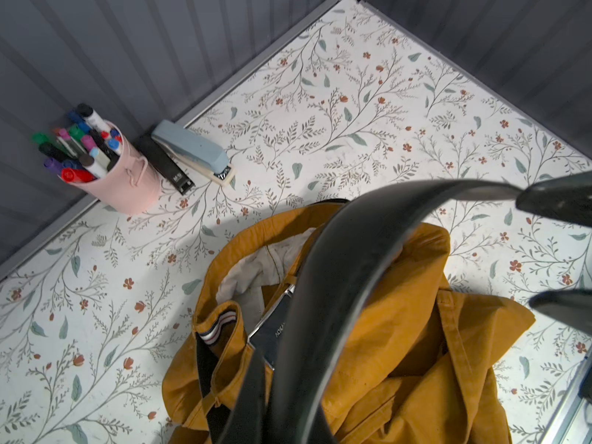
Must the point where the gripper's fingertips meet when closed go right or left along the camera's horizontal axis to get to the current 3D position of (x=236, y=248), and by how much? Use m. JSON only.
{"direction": "left", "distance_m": 0.079}

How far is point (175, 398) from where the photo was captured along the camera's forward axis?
27.6cm

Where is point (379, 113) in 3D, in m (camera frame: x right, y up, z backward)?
(0.161, 0.198, -0.498)

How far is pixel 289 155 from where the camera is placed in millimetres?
459

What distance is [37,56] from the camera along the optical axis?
0.258 meters

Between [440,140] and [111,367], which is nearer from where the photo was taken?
[111,367]

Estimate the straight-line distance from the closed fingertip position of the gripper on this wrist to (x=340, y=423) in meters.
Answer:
0.277

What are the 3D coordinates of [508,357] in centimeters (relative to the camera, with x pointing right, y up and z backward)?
(31.1, -18.7, -39.2)

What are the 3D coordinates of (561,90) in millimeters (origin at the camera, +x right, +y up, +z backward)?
(497, 233, -508)

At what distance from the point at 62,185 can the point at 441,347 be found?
61.8cm

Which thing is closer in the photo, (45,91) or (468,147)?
(45,91)

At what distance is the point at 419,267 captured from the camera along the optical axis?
0.327 metres

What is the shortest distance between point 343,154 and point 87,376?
522 millimetres

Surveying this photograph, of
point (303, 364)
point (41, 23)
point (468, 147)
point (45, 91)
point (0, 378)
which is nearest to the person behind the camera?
point (303, 364)

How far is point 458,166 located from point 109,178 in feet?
1.857

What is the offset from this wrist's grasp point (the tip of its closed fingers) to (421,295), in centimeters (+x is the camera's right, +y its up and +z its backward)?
(15.8, -3.3, -22.0)

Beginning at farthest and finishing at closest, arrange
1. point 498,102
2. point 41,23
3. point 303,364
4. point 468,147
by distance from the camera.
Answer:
point 498,102 → point 468,147 → point 41,23 → point 303,364

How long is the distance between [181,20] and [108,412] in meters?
0.535

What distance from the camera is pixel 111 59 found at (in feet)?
1.040

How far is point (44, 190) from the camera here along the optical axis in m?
0.357

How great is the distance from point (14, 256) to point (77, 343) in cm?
18.2

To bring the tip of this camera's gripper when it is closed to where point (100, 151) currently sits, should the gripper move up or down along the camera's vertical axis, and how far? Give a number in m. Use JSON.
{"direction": "up", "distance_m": 0.134}

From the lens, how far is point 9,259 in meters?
0.372

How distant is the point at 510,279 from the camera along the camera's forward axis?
0.424m

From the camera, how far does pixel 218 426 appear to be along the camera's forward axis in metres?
0.242

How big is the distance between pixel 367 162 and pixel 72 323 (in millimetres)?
541

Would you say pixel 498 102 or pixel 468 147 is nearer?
pixel 468 147
